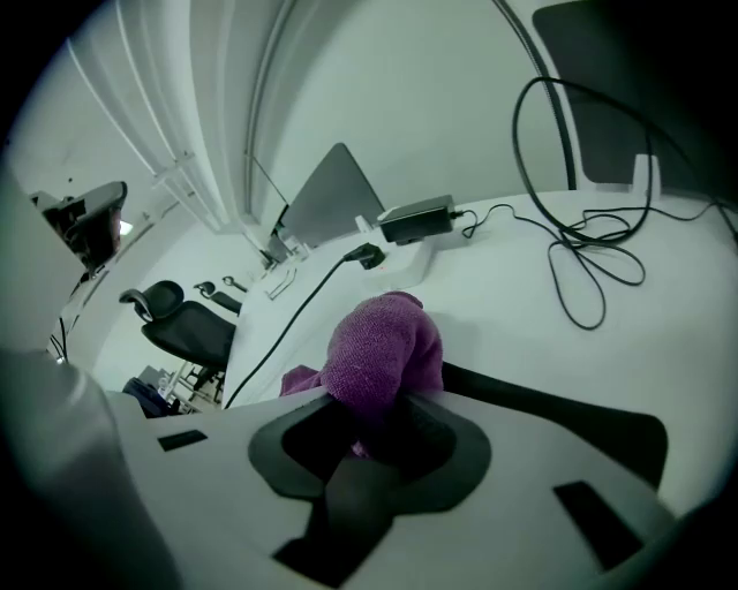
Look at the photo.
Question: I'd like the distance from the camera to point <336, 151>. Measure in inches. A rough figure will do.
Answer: 14 inches.

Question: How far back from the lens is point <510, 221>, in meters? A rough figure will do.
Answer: 0.19 meters.

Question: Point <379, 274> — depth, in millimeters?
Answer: 215 millimeters.

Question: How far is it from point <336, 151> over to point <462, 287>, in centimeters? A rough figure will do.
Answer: 45 centimeters.

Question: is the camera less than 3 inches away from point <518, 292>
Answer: No.

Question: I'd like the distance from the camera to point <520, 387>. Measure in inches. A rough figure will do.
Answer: 3 inches.

